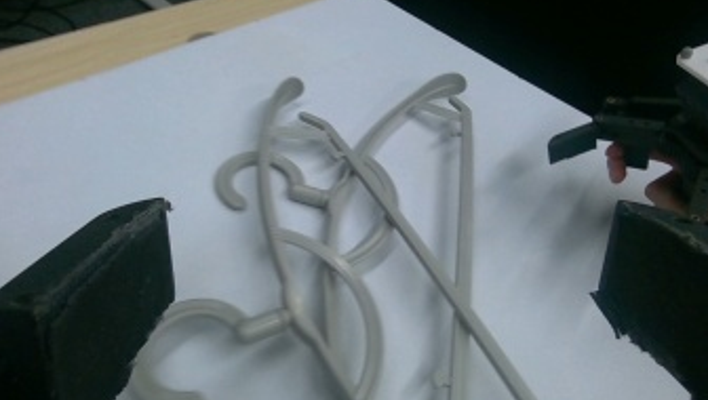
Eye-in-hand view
Do you think point (127, 62) or point (327, 323) is closer to the camera?
=> Point (327, 323).
point (266, 140) vs point (180, 276), which is further away
=> Point (266, 140).
Say the depth of point (346, 373). Report lengths in m.
=> 0.268 meters.
Let me check the distance from point (266, 140) to point (180, 276). Report lengths in m.
=> 0.137 meters.
Is the camera more than 0.6 meters away from point (551, 361)? Return a boolean.
=> False
Please compute the straight-line distance between point (127, 62) and point (346, 373). Report lengths in m.
=> 0.358 meters.
I'd like the distance from the camera to point (584, 266). Report lengths in m.
=> 0.373 meters.
